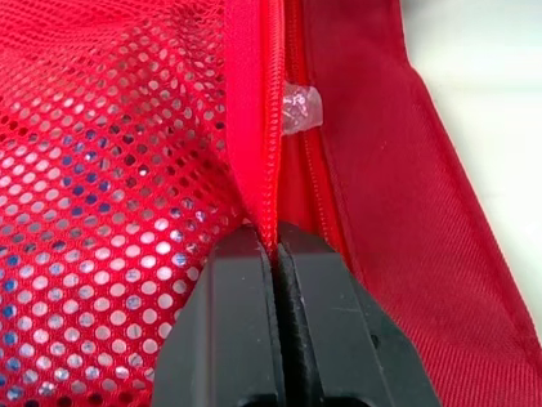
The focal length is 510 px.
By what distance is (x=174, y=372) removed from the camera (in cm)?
6.0

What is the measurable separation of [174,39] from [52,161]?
4.3 cm

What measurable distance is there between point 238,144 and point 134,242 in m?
0.030

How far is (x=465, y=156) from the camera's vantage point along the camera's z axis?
138 millimetres

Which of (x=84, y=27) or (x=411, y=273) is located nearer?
(x=411, y=273)

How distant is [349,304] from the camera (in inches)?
2.69

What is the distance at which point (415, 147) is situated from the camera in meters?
0.135

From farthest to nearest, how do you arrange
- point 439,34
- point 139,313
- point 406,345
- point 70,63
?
1. point 439,34
2. point 70,63
3. point 139,313
4. point 406,345

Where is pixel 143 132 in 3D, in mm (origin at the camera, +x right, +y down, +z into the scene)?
(-28, -16, 110)

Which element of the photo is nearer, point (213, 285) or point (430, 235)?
point (213, 285)

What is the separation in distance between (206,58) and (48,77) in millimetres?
42

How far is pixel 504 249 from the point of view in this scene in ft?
0.395

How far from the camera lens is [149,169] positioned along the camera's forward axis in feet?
0.347

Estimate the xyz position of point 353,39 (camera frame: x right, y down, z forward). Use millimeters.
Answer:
(24, -49, 153)

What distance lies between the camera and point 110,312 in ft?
0.296

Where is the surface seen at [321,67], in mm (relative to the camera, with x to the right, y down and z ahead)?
(14, -38, 143)

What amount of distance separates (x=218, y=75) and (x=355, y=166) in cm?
4.1

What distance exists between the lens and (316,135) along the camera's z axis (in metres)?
0.129

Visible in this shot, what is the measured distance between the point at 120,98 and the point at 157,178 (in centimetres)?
2.3

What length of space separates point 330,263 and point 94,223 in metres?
0.051

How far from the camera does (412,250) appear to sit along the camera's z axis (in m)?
0.116

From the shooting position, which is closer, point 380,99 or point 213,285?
point 213,285

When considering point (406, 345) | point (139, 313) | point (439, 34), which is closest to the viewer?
point (406, 345)
